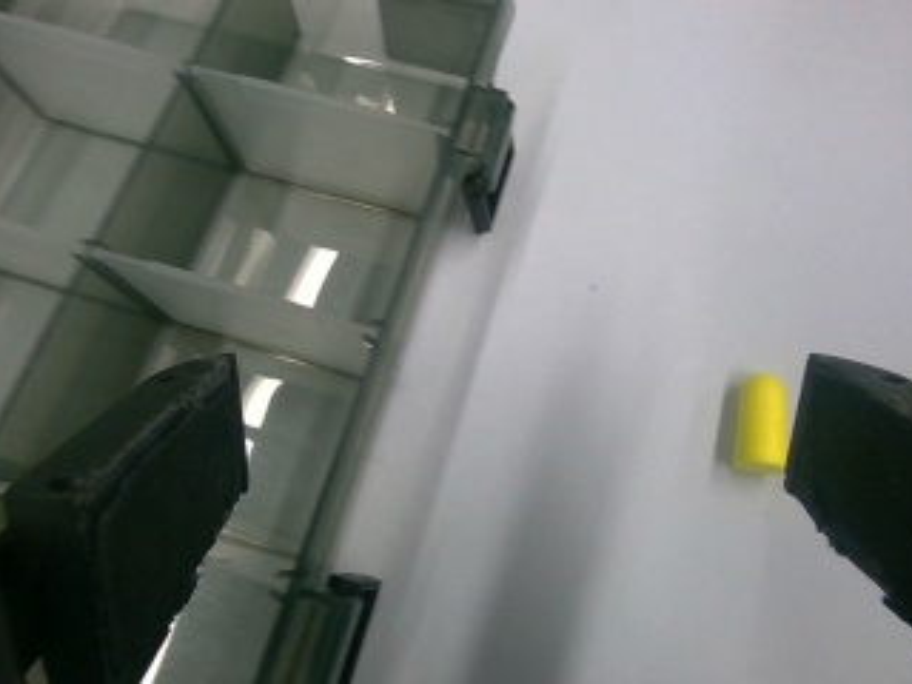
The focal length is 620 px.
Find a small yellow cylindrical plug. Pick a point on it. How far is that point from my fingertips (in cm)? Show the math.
Where the fingertips would meet: pixel (514, 383), depth ≈ 11.4 cm
Small yellow cylindrical plug: pixel (762, 440), depth ≈ 14.8 cm
Ahead = object depth - fingertip depth = 14.8 - 11.4 = 3.4 cm
Right of the fingertips ≈ 6.2 cm
Down from the fingertips ≈ 1.6 cm
Straight-line distance = √(ahead² + right² + down²) = √(3.4² + 6.2² + 1.6²) = 7.2 cm
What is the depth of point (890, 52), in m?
0.20
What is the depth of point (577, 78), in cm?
19.4
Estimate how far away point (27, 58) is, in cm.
15.6
